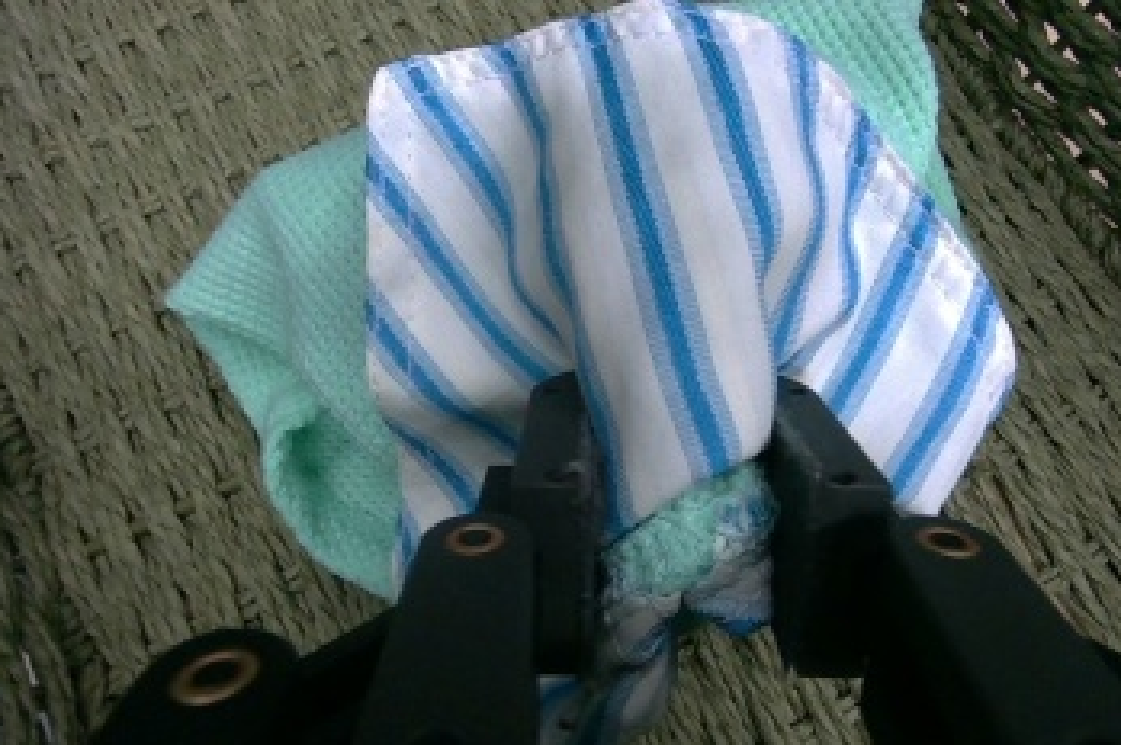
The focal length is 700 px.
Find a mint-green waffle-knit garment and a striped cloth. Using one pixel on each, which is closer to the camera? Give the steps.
Mint-green waffle-knit garment: at (268, 297), depth ≈ 12.2 cm
Striped cloth: at (656, 226), depth ≈ 8.5 cm
Depths: 8.5 < 12.2
Closer: striped cloth
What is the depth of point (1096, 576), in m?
0.15
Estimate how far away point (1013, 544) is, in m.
0.16
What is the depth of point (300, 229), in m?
0.11
